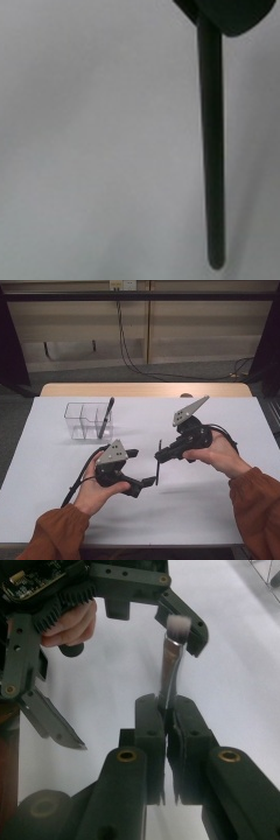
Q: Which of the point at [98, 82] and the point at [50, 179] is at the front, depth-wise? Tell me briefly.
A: The point at [50, 179] is in front.
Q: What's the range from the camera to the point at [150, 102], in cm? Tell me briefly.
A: 26.5 centimeters, roughly.
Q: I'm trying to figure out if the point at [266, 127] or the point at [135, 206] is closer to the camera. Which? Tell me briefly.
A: The point at [135, 206] is in front.
